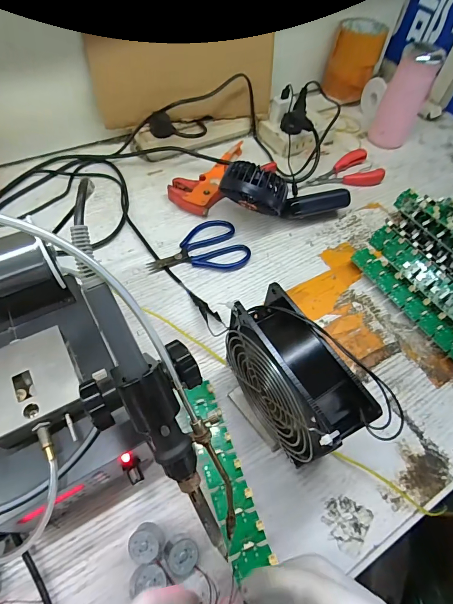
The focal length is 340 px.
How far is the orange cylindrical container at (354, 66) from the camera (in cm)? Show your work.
Endpoints: (369, 18), (341, 103)
Physical size ≈ 16.8 cm
Size in the image = sqrt((369 - 341)^2 + (103 - 18)^2) = 89 px
Distance = focal length * physical size / size in the image = 340 * 16.8 / 89 = 64.2 cm
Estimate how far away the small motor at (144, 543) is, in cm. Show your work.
Endpoints: (146, 522), (146, 564)
Physical size ≈ 3.3 cm
Size in the image = 564 - 522 = 42 px
Distance = focal length * physical size / size in the image = 340 * 3.3 / 42 = 26.7 cm
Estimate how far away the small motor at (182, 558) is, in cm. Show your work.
Endpoints: (181, 536), (181, 579)
Physical size ≈ 3.2 cm
Size in the image = 579 - 536 = 43 px
Distance = focal length * physical size / size in the image = 340 * 3.2 / 43 = 25.3 cm
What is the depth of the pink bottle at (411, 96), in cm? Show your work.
Endpoints: (428, 43), (380, 148)
Physical size ≈ 19.2 cm
Size in the image = sqrt((428 - 380)^2 + (148 - 43)^2) = 115 px
Distance = focal length * physical size / size in the image = 340 * 19.2 / 115 = 56.8 cm
